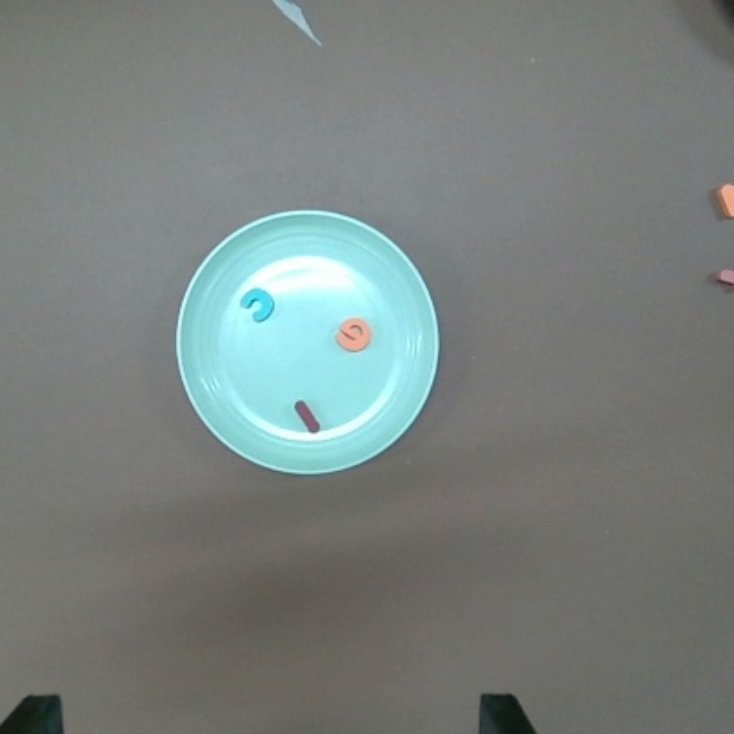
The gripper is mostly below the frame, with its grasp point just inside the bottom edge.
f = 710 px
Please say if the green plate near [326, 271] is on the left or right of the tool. Right.
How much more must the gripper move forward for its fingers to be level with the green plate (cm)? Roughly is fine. ~39 cm.
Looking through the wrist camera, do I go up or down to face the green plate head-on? Up.
